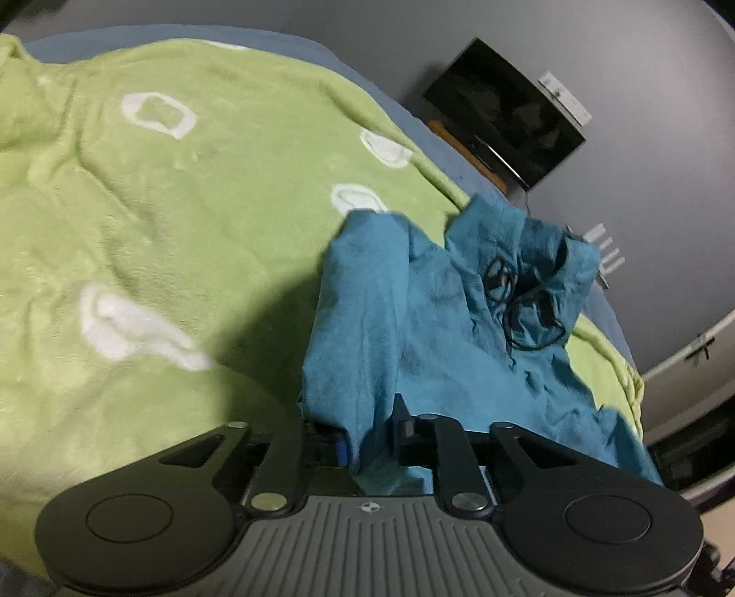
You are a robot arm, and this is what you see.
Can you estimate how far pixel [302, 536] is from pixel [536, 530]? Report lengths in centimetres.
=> 4 cm.
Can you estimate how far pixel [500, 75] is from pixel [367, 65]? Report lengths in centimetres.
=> 83 cm.
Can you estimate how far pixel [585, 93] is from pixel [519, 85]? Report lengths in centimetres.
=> 45 cm.
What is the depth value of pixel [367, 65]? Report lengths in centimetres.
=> 169 cm.
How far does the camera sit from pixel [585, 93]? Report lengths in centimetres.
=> 131 cm.
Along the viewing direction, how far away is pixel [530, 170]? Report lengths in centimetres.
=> 158 cm.
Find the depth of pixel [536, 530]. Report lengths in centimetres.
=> 5 cm.
